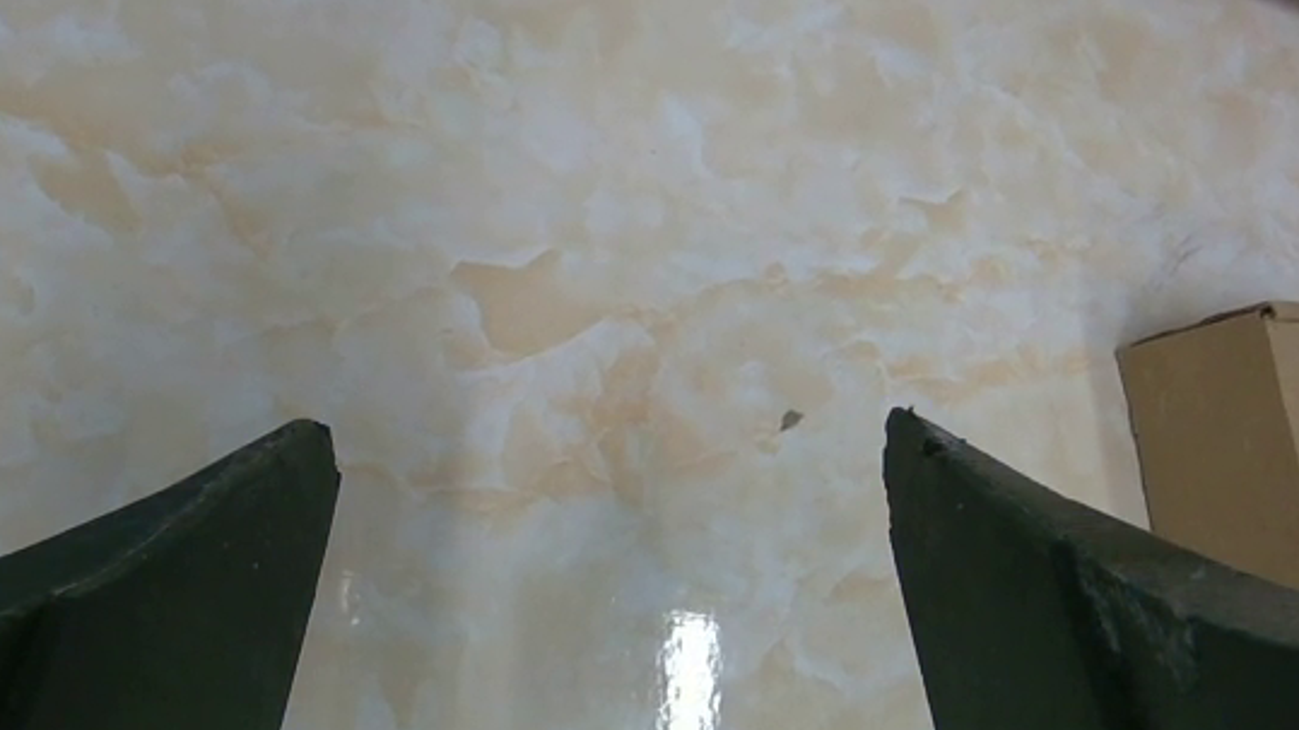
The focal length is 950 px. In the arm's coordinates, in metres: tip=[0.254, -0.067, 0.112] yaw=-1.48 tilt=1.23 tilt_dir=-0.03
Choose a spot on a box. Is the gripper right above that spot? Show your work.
Box: pixel (1242, 401)
Spot straight below the gripper: (479, 517)
Error right in the image ≈ 0.220 m
Error up in the image ≈ 0.038 m
Image right, in the arm's axes = (cos(yaw), sin(yaw)) = (cos(-1.48), sin(-1.48)) = (0.091, -0.996)
Image up, in the arm's axes = (-sin(yaw), cos(yaw)) = (0.996, 0.091)
Move = error right × image right + error up × image up = 0.220 × (0.091, -0.996) + 0.038 × (0.996, 0.091) = (0.058, -0.216) m
Goal = tip + move = (0.254, -0.067) + (0.058, -0.216) = (0.312, -0.283) m
Distance to move = √(0.058² + (-0.216)²) = 0.224 m
Lined up (within 0.02 m)? 0.224 ≥ 0.02, so no
